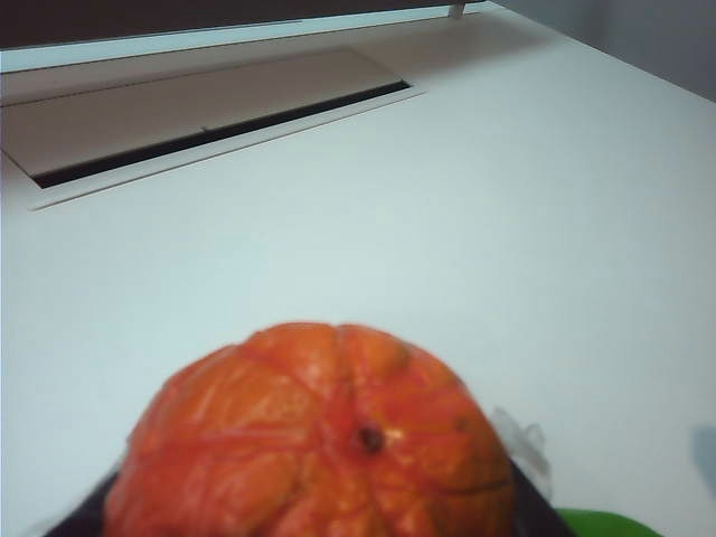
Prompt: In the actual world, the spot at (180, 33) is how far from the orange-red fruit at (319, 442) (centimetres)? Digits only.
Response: 45.6

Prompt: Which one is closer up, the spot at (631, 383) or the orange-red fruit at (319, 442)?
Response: orange-red fruit at (319, 442)

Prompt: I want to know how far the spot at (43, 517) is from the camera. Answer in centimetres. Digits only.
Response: 16.6

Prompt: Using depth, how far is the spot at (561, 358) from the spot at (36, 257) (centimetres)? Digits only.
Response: 27.4

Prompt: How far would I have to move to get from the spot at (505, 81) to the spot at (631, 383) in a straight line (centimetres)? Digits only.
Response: 44.5

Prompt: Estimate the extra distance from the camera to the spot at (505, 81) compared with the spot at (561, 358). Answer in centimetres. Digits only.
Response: 33.5

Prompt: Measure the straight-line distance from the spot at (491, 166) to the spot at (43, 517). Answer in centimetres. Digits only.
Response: 38.6

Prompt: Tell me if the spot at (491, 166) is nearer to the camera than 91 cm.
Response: Yes.

